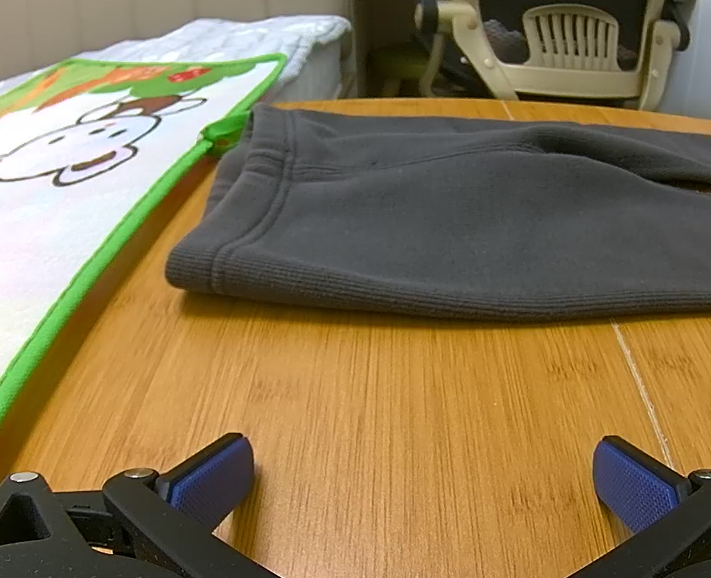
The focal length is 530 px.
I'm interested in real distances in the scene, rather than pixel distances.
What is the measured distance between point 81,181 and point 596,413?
32.5 cm

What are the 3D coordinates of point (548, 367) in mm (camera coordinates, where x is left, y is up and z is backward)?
(-69, -28, -179)

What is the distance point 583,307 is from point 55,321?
0.710 feet

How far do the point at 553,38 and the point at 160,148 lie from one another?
2.522 feet

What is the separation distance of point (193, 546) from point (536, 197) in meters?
0.230

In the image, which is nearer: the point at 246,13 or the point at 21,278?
the point at 21,278

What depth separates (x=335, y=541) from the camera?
13.3 cm

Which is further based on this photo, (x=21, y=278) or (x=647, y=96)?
(x=647, y=96)

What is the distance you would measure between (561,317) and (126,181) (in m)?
0.259

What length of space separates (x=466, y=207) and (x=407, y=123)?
0.120m

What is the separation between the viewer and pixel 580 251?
0.737 ft

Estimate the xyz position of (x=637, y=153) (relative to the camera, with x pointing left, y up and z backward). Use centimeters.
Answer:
(-16.5, 8.3, -27.5)

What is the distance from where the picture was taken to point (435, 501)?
5.53 inches

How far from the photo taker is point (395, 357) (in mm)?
189

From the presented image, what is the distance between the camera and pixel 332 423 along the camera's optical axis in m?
0.167

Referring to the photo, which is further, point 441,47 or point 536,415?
point 441,47

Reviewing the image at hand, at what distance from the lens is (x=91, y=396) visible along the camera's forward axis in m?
0.183

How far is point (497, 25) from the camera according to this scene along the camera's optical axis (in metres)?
0.841

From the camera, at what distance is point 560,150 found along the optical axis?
276mm

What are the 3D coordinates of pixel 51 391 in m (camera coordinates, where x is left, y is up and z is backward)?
(0.124, -0.039, -0.186)

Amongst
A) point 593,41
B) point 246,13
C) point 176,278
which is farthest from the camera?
point 246,13

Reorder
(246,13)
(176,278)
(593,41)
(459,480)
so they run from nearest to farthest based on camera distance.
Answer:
1. (459,480)
2. (176,278)
3. (593,41)
4. (246,13)

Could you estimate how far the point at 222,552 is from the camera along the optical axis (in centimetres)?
7.2
